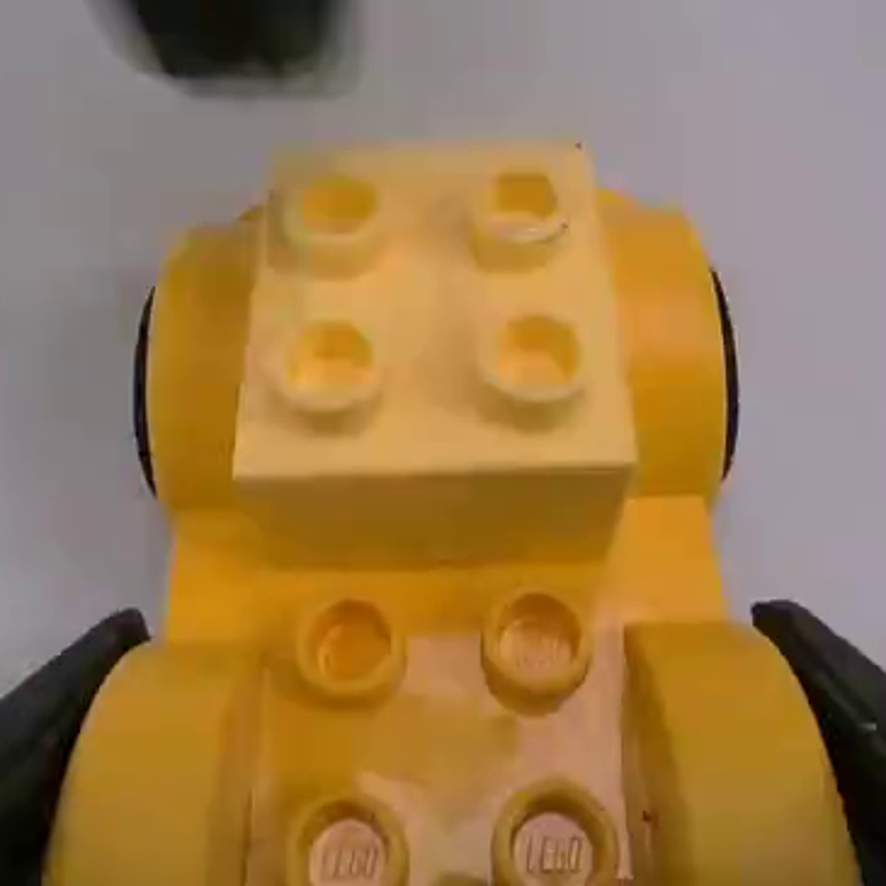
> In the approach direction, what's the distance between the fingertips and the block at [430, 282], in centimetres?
It's 0.7 cm.
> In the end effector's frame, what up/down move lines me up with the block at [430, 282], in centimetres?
Go 3.8 cm up.
